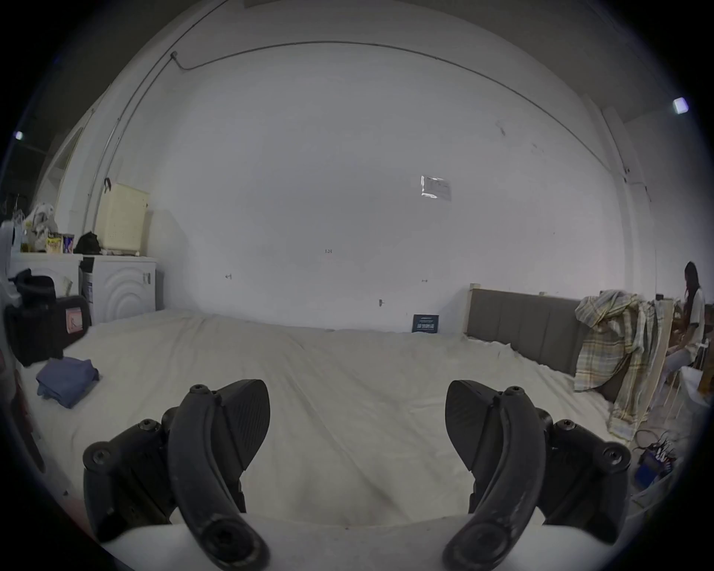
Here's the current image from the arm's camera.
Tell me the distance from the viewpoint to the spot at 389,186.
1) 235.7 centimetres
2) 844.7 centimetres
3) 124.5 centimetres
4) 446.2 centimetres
3)
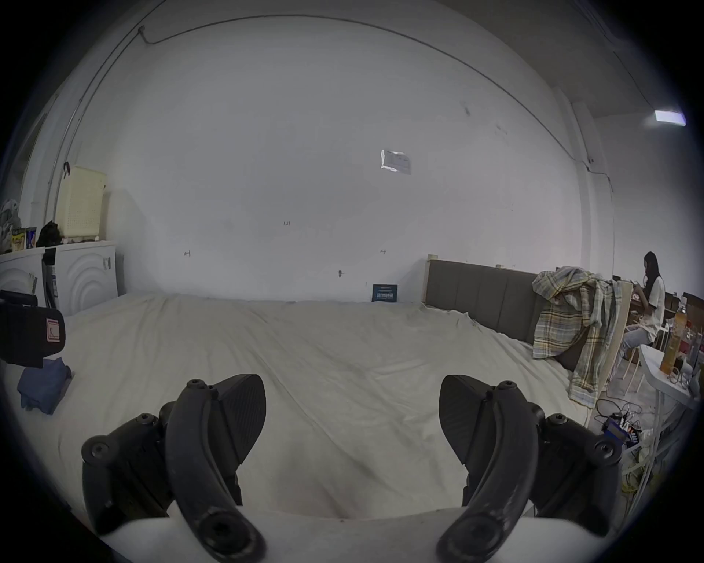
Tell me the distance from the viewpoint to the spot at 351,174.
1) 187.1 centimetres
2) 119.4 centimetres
2)
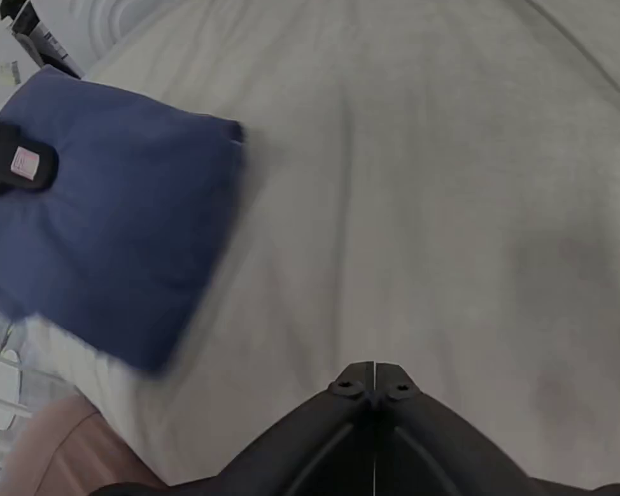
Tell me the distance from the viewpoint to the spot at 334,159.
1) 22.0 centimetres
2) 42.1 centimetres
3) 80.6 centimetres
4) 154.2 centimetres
1)
